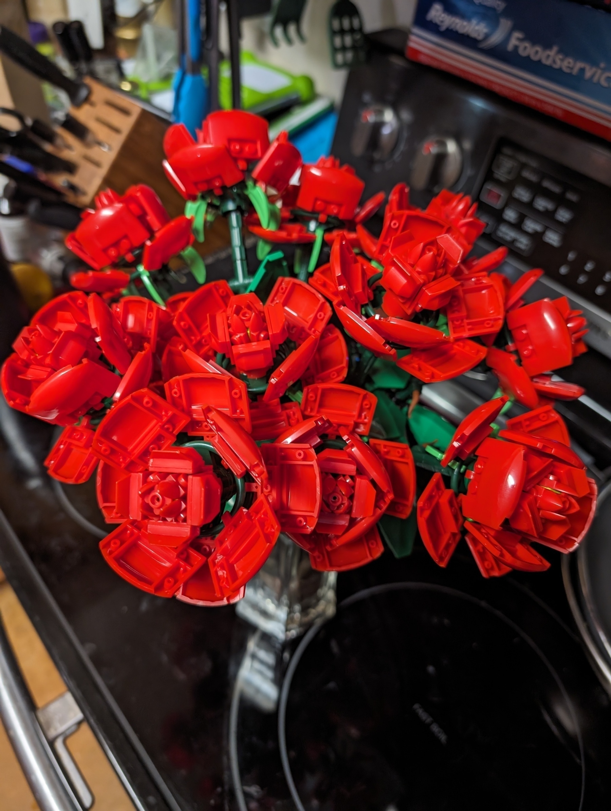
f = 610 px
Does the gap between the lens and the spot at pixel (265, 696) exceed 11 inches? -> yep
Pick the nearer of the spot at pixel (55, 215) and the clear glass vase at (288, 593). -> the clear glass vase at (288, 593)
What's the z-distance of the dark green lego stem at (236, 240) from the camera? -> 17.5 inches
